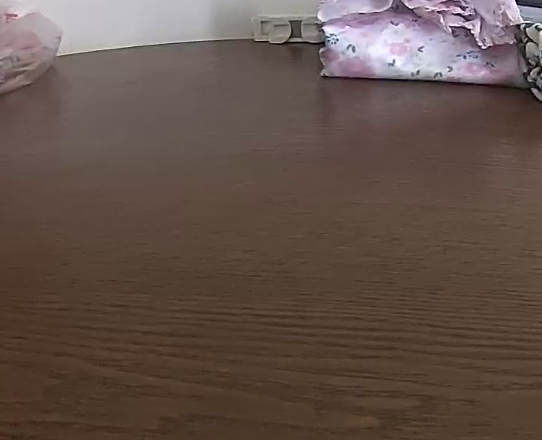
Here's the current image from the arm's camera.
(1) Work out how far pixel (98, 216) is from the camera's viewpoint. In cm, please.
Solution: Approximately 29.9cm.
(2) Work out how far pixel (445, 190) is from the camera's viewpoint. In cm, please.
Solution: Approximately 30.1cm.
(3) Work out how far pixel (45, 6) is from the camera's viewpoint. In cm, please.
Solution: Approximately 72.4cm.
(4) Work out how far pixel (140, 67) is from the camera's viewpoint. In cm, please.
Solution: Approximately 60.2cm.
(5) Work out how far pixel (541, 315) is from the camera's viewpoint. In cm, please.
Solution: Approximately 20.5cm.
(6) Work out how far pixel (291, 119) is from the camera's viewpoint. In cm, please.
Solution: Approximately 40.8cm.
